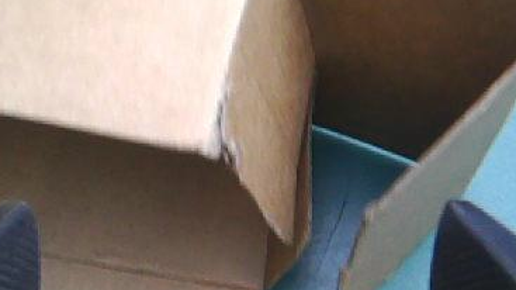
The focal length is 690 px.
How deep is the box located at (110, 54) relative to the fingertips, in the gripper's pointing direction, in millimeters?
about 103 millimeters

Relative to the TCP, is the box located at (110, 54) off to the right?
no

